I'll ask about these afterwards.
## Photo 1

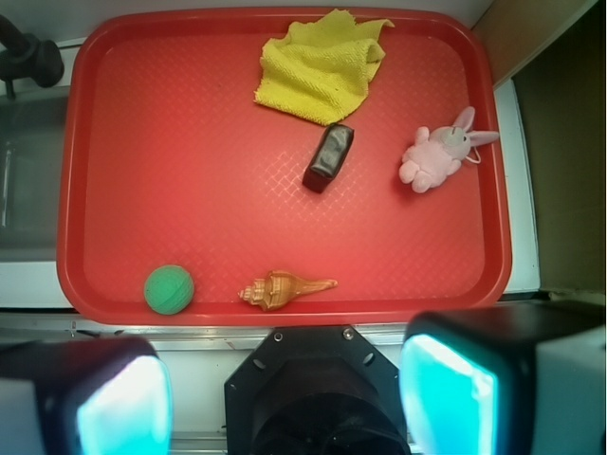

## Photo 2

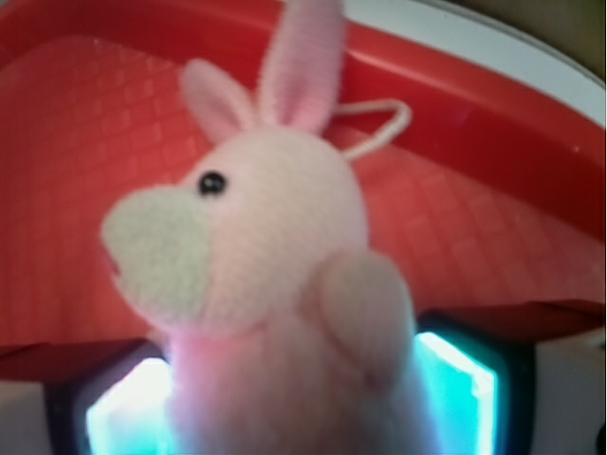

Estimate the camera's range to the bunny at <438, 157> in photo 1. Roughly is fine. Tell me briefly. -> Estimated at 0.27 m.
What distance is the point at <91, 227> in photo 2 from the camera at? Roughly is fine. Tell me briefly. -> About 0.08 m from the camera.
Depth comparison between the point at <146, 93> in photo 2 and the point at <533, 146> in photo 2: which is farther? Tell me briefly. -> The point at <146, 93> in photo 2 sits farther back.
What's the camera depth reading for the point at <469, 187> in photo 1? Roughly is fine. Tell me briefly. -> That's 0.30 m.
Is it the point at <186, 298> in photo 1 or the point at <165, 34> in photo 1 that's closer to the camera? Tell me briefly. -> The point at <186, 298> in photo 1 is closer.
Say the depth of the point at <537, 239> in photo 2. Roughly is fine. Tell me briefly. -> Depth: 0.07 m.
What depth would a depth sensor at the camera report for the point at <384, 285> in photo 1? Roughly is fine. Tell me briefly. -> Roughly 0.29 m.
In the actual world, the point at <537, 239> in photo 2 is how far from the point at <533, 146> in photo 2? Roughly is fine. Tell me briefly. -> 0.02 m or so.
